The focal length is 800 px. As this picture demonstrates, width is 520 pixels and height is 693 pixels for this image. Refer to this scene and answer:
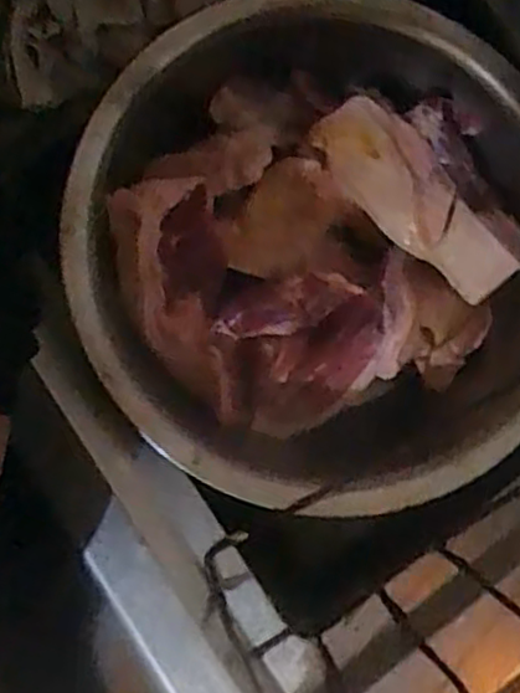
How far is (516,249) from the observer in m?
0.690

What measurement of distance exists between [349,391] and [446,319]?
0.108 meters

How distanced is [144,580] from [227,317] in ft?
0.679

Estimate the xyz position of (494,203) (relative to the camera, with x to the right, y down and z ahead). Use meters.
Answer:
(0.213, -0.130, 0.702)

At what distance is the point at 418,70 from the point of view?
0.695 metres

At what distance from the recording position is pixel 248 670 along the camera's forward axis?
21.87 inches

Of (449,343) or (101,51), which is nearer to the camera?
(101,51)

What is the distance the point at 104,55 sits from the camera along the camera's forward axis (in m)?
0.613

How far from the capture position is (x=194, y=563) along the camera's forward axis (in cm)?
60.3

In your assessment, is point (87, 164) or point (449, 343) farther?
point (449, 343)

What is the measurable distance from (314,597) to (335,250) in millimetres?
300

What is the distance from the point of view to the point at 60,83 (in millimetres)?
615

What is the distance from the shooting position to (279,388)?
69.6cm

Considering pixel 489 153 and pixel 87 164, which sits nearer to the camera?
pixel 87 164

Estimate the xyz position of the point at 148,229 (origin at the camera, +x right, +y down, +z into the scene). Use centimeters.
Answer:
(-8.9, -9.5, 64.5)

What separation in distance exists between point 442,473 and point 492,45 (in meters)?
0.365

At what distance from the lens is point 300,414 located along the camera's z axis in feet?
2.330

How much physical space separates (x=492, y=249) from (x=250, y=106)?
25.0 centimetres

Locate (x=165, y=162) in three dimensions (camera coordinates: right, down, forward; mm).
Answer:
(-80, -156, 673)

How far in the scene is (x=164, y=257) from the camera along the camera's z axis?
26.26 inches

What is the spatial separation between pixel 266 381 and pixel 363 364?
0.084 metres
